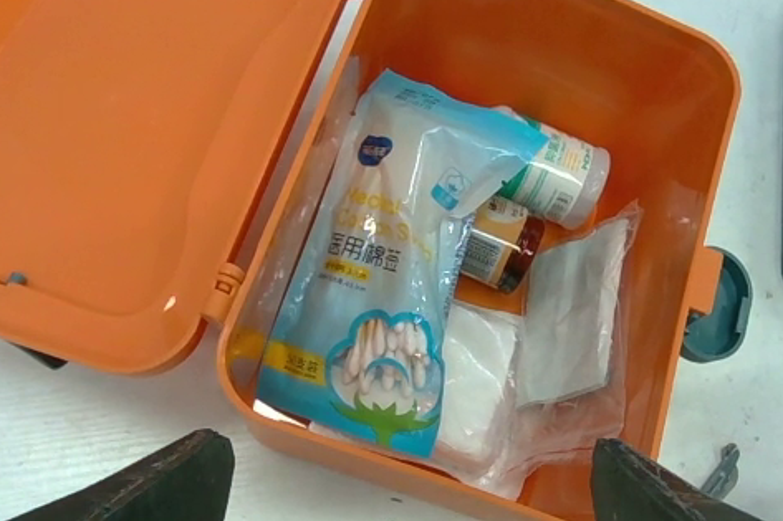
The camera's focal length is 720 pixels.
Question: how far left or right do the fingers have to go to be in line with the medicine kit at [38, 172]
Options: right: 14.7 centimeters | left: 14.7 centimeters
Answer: left: 14.7 centimeters

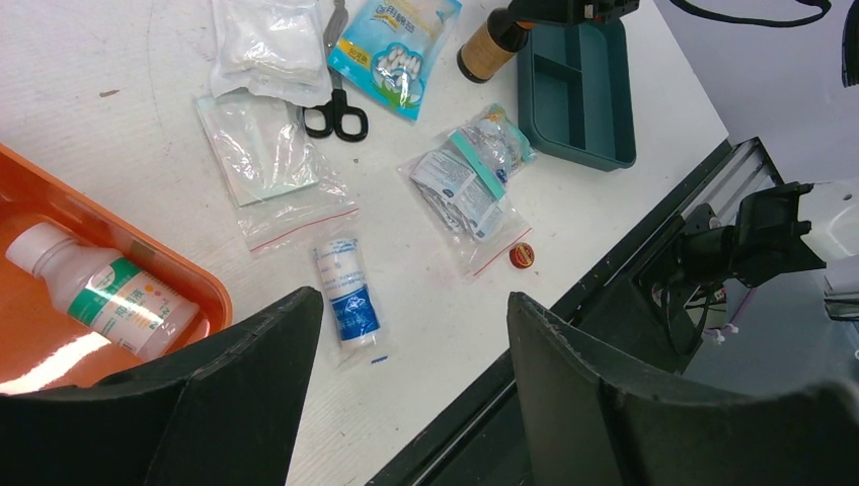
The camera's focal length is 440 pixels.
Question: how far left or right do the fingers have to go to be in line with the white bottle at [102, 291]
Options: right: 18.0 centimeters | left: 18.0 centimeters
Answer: left: 18.0 centimeters

